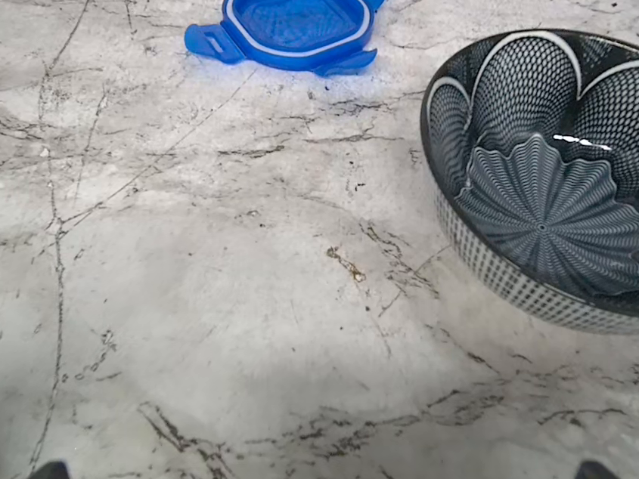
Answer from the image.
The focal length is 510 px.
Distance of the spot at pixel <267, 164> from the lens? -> 9.1 in
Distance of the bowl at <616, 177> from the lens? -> 7.8 in
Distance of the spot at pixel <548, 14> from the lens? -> 11.8 in
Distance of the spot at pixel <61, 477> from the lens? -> 3.8 in
